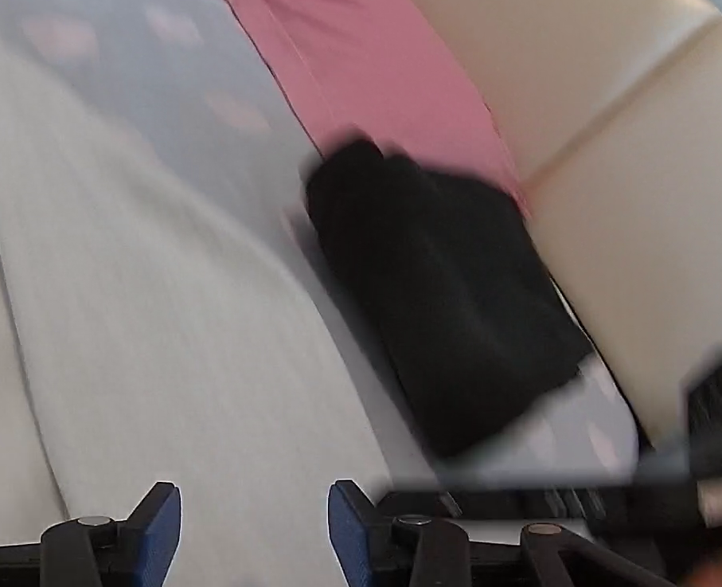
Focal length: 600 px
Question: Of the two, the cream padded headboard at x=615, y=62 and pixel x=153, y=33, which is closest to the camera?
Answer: pixel x=153, y=33

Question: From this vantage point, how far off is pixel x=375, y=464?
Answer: 299 mm

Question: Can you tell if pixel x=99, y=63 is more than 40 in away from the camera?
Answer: no

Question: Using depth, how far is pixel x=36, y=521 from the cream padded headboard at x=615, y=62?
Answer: 967 mm

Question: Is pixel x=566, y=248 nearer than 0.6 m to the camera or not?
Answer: no

